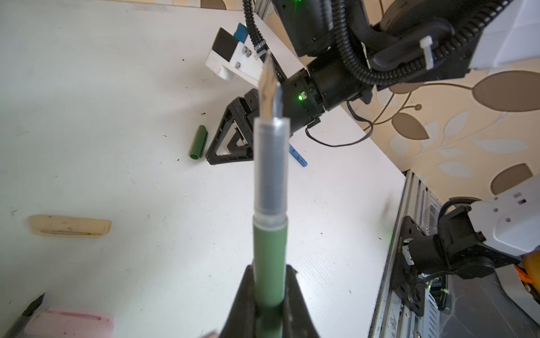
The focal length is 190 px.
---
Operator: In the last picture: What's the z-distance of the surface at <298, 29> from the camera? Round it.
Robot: 18 cm.
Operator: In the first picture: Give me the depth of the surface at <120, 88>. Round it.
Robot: 28 cm.
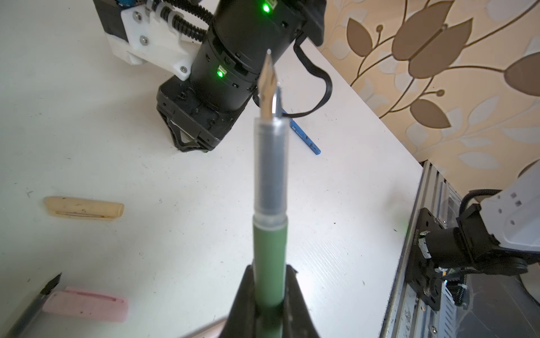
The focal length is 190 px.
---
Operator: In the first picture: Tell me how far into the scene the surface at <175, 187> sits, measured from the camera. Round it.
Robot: 25 cm.
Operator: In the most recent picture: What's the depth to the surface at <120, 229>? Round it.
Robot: 19 cm.
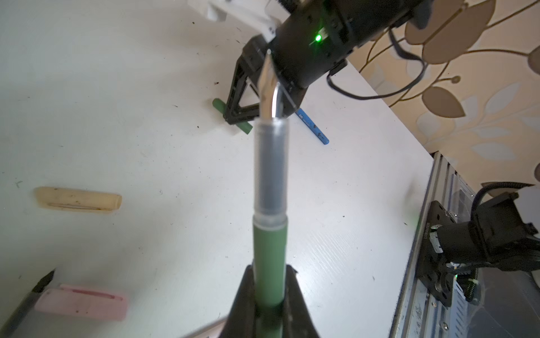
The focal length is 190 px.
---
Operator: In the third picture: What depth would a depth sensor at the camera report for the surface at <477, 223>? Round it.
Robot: 30 cm.
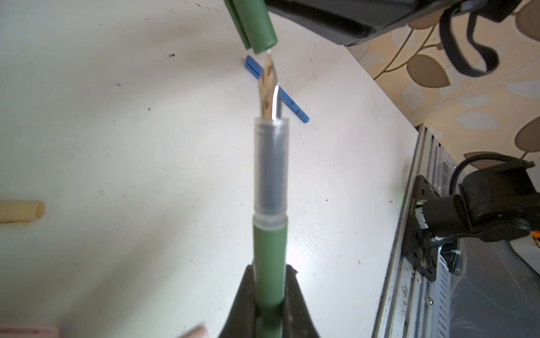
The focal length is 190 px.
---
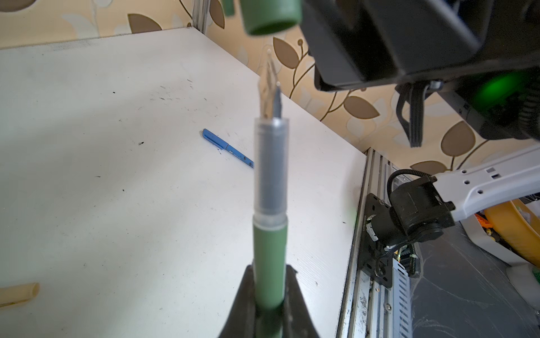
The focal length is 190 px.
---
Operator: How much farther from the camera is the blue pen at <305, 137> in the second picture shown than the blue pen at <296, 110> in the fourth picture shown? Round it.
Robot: 5 cm.
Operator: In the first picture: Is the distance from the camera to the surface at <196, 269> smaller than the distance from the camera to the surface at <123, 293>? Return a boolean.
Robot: False
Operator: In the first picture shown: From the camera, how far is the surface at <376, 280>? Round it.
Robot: 33 cm.
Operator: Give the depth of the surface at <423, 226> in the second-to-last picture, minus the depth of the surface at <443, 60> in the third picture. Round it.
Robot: -14 cm.
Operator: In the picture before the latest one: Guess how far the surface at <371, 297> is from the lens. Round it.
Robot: 25 cm.
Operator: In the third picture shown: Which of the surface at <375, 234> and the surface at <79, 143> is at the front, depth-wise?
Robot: The surface at <79, 143>.
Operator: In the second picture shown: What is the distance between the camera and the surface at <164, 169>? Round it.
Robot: 24 cm.
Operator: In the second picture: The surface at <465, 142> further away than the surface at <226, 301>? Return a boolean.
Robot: True
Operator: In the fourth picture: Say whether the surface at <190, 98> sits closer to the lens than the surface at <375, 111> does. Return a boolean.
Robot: True
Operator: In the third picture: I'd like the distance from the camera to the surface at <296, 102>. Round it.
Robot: 18 cm.
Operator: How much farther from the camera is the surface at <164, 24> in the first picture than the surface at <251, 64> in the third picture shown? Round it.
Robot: 23 cm.
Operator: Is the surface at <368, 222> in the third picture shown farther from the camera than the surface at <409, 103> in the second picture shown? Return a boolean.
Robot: False
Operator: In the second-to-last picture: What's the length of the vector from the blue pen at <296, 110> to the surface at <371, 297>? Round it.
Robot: 28 cm.
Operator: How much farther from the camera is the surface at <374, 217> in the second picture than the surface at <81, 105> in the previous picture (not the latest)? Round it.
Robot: 18 cm.
